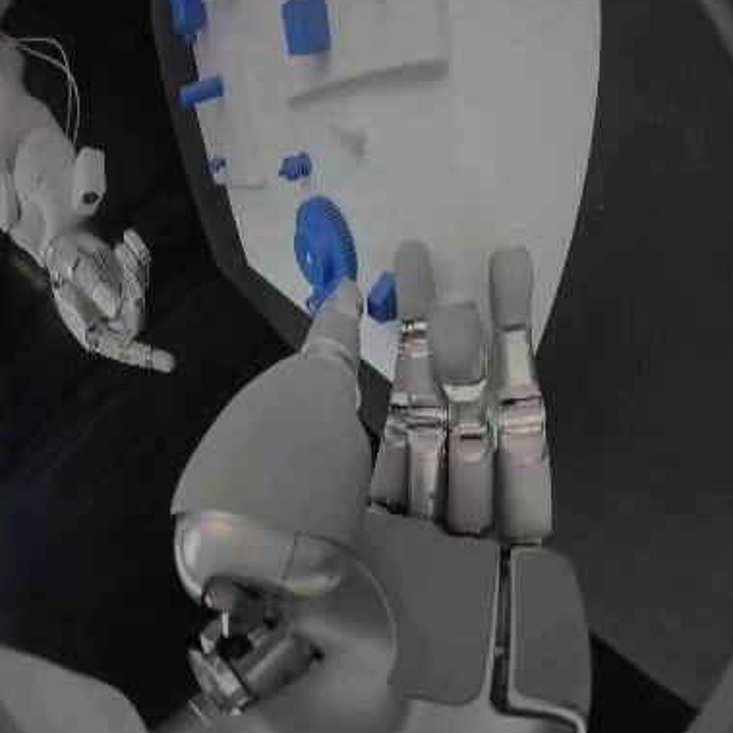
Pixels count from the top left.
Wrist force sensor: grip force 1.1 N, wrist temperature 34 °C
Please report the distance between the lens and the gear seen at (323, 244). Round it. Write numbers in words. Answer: Sixteen centimetres.
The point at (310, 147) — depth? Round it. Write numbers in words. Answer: Fourteen centimetres.
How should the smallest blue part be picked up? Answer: gently, with a fingertip pinch
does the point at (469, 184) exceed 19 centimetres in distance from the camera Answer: No.
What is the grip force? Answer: 1.1 N
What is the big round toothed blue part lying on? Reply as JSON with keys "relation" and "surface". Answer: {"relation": "on", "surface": "white tabletop"}
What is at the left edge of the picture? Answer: another robotic hand and arm
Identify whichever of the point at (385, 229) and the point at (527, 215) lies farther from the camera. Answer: The point at (385, 229).
